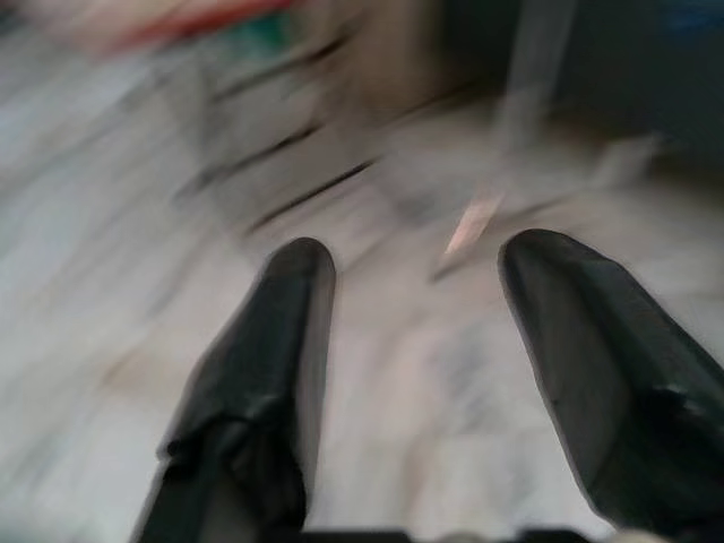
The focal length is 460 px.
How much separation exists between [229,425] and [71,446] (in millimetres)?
1079

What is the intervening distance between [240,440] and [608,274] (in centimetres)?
6.5

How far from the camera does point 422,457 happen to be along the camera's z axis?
883mm

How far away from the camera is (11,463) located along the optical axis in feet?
2.99

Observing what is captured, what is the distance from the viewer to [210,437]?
0.240ft

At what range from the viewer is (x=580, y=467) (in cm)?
7.4

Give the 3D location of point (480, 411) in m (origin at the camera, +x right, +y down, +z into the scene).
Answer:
(0.241, 0.293, 0.934)

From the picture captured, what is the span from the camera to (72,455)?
91.4 cm

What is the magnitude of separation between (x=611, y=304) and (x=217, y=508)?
2.54 inches

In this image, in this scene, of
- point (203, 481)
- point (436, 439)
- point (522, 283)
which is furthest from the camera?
point (436, 439)

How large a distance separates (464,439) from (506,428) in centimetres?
8.8

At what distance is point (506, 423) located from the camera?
91.4cm

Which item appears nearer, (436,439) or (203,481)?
(203,481)

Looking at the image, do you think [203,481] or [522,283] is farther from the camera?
[522,283]

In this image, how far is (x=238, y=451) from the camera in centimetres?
7.3

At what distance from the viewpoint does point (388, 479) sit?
0.86 m

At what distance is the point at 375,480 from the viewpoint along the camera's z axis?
863 millimetres

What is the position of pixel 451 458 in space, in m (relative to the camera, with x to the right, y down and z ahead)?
(0.173, 0.368, 0.879)

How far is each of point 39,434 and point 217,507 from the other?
113.9cm

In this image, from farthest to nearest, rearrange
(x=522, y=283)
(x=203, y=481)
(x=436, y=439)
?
1. (x=436, y=439)
2. (x=522, y=283)
3. (x=203, y=481)

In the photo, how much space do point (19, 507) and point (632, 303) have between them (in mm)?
1141

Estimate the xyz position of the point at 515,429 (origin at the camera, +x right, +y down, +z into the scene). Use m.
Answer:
(0.304, 0.320, 0.905)
